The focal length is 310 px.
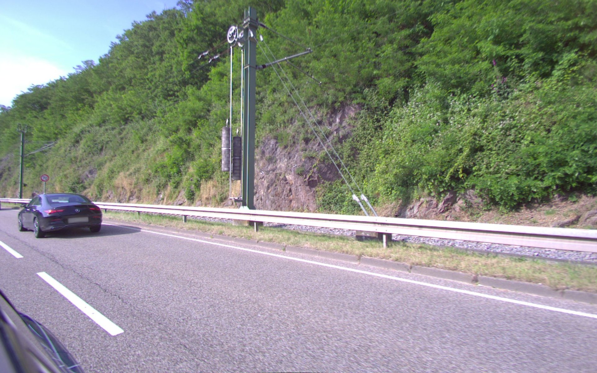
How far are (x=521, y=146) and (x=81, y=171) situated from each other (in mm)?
52680

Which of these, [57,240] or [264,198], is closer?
[57,240]

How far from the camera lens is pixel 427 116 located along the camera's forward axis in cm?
1589

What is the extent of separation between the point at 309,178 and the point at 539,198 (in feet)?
35.8

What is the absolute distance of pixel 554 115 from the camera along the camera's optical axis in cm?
1142

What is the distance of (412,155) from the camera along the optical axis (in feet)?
43.8

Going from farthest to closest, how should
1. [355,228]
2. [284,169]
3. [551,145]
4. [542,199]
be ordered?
1. [284,169]
2. [542,199]
3. [551,145]
4. [355,228]

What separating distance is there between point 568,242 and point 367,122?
14554 mm

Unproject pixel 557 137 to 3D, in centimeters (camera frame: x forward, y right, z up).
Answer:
(1038, 883, 155)

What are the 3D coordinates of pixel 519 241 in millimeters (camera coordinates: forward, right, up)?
(4739, 3452, -839)

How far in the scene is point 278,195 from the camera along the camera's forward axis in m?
19.6

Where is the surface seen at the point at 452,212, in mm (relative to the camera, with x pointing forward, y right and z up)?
(12887, 6595, -1099)

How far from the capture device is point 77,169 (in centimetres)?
4632

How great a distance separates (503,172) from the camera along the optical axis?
11653 mm

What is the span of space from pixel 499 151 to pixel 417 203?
359cm

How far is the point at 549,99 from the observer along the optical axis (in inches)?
392

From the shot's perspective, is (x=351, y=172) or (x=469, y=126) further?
(x=351, y=172)

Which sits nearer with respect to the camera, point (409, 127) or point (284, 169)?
point (409, 127)

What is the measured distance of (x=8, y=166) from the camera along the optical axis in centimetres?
6593

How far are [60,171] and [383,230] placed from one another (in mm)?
58034

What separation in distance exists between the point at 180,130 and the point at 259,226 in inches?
1048

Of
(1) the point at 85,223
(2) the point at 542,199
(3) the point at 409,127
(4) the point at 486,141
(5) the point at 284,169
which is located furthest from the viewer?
(5) the point at 284,169

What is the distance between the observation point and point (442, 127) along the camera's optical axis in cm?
1436
